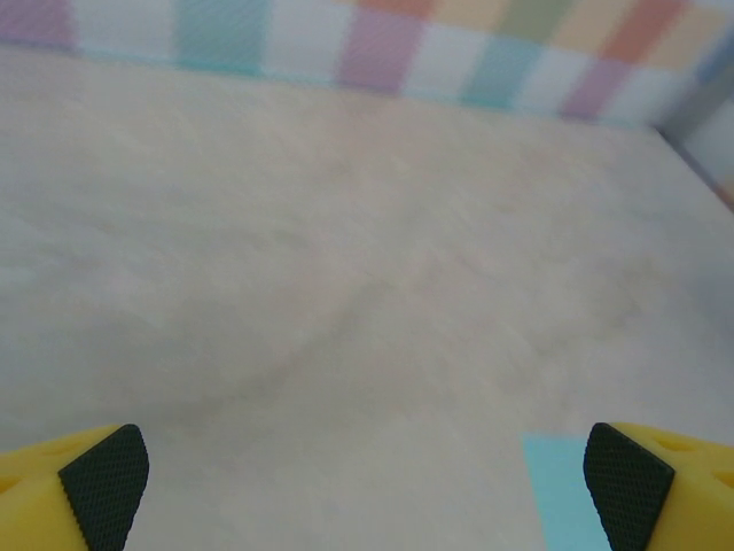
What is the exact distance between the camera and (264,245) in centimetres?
34.1

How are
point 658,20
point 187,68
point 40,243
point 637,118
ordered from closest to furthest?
point 40,243 < point 187,68 < point 658,20 < point 637,118

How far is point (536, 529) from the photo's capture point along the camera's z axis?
276mm

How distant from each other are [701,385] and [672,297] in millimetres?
103

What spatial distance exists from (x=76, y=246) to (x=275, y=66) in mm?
298

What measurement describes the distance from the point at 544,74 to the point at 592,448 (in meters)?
0.623

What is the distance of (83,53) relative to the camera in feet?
1.351

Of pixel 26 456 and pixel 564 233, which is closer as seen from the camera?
pixel 26 456

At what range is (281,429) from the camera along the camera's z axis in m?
0.266

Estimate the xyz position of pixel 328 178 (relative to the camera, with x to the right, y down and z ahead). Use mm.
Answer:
(-29, -89, 408)

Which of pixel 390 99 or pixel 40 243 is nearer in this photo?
pixel 40 243

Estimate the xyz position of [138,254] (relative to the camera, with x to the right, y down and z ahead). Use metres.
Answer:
(-0.151, -0.015, 0.304)

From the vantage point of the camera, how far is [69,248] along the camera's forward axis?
0.291 metres

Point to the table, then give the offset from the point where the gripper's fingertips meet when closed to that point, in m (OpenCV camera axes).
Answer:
(344, 286), offset (-0.013, -0.028, 0.250)

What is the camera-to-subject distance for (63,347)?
0.255 m

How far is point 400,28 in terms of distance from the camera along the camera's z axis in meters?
0.491

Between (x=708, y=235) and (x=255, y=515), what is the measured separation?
0.629m

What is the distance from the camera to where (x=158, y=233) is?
31.8cm
